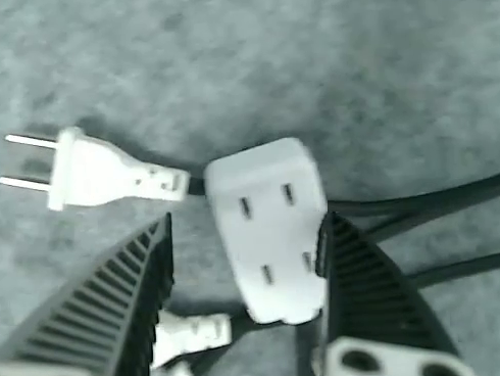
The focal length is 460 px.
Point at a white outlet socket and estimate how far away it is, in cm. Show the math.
Location: (268, 228)
Opposite edges: (251, 148), (307, 321)
Span in the image = √((307 − 251)² + (321 − 148)²) = 182 px
Real span ≈ 5.6 cm
Depth = focal length × real span ÷ span in the image = 460 × 5.6 ÷ 182 = 14.2 cm
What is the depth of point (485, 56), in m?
0.15
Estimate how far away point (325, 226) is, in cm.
12.1
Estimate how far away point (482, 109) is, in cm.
15.4
